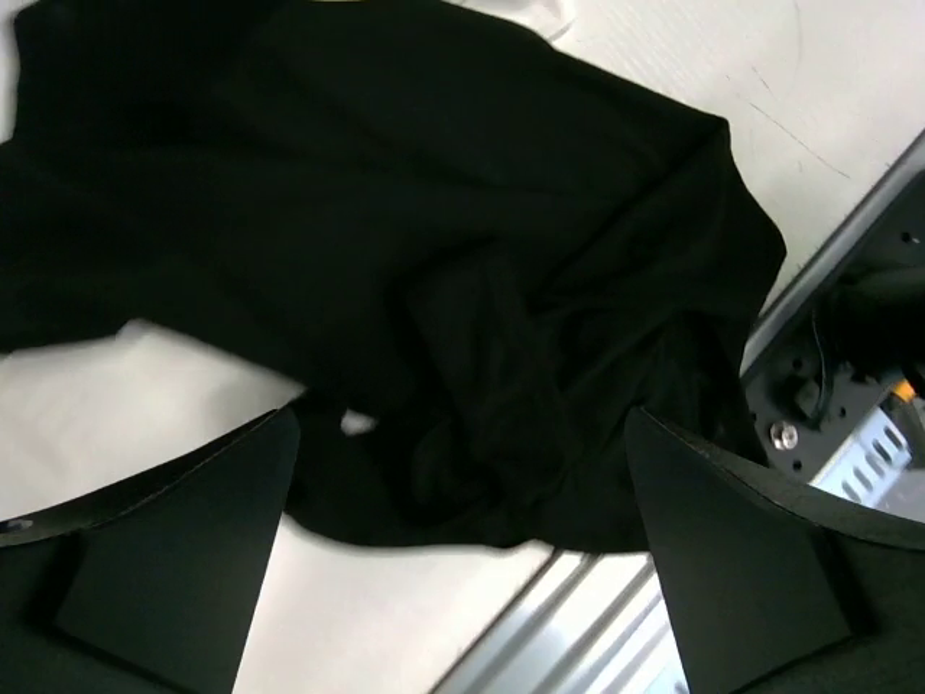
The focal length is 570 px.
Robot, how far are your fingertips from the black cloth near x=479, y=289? 11.0cm away.
